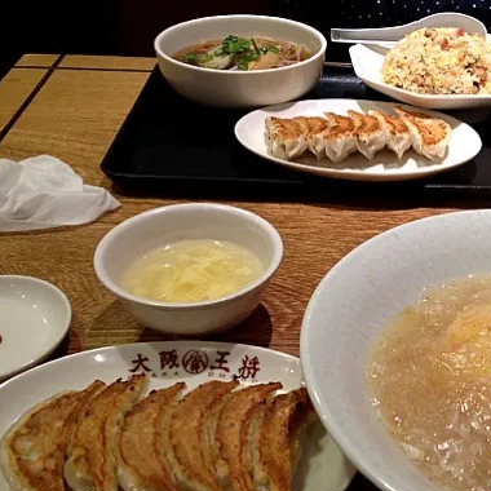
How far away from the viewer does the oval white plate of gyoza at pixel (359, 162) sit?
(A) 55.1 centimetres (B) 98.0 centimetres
(B) 98.0 centimetres
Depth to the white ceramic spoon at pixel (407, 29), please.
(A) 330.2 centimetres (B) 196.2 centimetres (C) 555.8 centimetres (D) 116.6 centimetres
(D) 116.6 centimetres
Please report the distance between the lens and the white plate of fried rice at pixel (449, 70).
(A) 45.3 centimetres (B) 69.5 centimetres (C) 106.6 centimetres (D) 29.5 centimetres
(C) 106.6 centimetres
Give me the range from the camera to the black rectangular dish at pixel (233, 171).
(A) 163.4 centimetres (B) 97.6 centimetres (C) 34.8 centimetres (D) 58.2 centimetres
(B) 97.6 centimetres
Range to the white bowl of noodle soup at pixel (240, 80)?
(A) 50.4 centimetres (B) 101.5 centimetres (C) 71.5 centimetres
(B) 101.5 centimetres
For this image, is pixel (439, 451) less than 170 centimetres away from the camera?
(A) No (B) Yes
(B) Yes
